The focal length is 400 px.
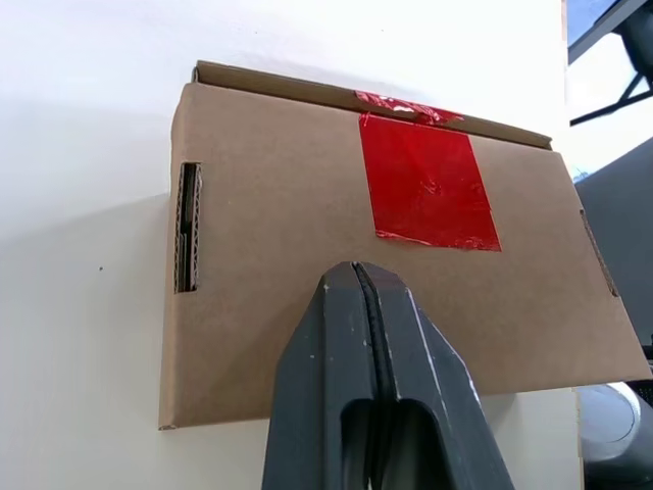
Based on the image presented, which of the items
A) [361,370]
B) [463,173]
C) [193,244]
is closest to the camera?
[361,370]

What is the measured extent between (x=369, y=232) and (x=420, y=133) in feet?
0.14

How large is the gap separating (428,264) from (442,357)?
0.163 ft

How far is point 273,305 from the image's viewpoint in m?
0.09

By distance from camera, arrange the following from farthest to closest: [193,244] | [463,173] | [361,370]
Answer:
[463,173]
[193,244]
[361,370]

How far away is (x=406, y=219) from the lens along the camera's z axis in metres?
0.11

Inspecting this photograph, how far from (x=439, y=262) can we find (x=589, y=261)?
6.4 centimetres

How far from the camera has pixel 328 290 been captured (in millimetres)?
74

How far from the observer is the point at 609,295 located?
0.14m

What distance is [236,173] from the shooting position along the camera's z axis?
0.10 meters

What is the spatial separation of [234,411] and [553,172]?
0.14 metres

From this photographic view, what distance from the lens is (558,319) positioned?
121 millimetres

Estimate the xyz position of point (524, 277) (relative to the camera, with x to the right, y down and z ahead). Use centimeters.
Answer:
(6.0, 0.9, 12.2)

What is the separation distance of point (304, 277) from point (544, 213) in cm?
9.1

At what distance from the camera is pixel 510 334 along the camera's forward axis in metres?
0.11

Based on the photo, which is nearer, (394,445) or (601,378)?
(394,445)

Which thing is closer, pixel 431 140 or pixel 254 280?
pixel 254 280

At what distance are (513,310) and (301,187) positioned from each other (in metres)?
0.07

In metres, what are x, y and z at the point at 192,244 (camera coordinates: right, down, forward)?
(-0.030, -0.001, 0.091)

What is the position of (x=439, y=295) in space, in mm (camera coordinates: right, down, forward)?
(30, 13, 107)

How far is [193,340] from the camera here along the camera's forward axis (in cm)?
8.3

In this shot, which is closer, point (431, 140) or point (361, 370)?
point (361, 370)

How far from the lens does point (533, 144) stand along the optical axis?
0.16 metres
